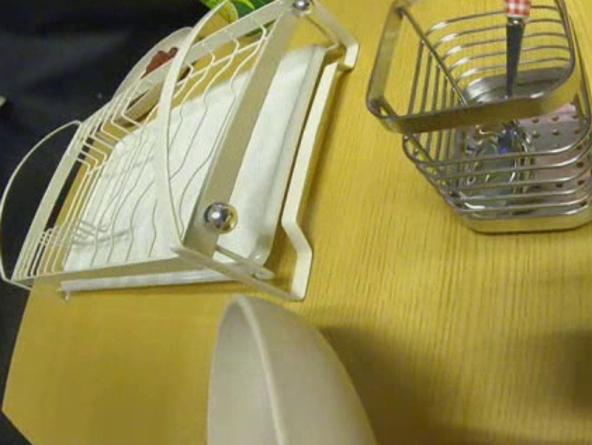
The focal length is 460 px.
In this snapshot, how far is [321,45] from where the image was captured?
0.371 meters

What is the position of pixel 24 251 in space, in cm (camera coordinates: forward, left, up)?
(49.5, 33.5, -2.8)

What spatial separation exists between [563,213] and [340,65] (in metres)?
0.247

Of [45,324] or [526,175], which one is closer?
[526,175]

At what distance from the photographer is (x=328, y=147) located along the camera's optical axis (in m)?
0.331

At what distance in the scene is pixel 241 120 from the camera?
0.251 metres

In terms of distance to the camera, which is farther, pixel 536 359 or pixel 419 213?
pixel 419 213

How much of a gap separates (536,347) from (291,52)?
36.1cm

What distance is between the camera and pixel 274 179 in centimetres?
31.0

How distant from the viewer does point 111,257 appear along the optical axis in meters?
0.486

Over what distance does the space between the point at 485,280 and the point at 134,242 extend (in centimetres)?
36.4

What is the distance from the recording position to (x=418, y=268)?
231 mm

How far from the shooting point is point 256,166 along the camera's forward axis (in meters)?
0.358

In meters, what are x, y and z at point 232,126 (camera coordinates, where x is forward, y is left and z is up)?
(0.246, 0.035, 0.061)

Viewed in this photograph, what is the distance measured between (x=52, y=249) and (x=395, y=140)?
1.629 feet

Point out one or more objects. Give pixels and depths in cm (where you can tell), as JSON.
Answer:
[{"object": "wire basket", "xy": [499, 121]}, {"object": "dish rack", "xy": [182, 147], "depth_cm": 48.0}]

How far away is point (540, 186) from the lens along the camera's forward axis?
16.9 centimetres

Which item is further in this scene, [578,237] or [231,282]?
[231,282]
